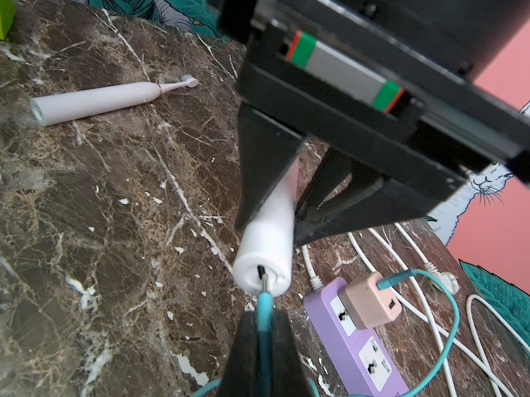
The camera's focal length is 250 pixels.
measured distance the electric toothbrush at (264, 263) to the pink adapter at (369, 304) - 198mm
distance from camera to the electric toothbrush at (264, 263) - 101mm
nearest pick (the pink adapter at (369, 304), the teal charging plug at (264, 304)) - the teal charging plug
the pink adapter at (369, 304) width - 49mm
